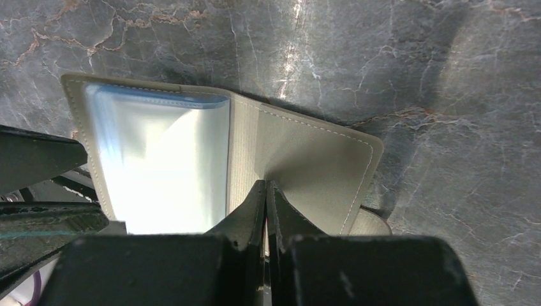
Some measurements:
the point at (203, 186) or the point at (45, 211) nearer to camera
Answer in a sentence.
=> From the camera's viewpoint, the closer of the point at (203, 186) and the point at (45, 211) is the point at (45, 211).
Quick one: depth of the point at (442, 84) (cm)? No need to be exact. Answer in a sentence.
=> From the viewpoint of this photo, the point at (442, 84) is 10 cm away.
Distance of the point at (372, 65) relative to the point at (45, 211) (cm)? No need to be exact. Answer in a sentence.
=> The Euclidean distance from the point at (45, 211) to the point at (372, 65) measures 14 cm.
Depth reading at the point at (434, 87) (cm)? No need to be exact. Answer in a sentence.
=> The point at (434, 87) lies at roughly 10 cm from the camera.
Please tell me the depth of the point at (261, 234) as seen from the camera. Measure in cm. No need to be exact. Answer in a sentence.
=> The distance from the camera to the point at (261, 234) is 8 cm.
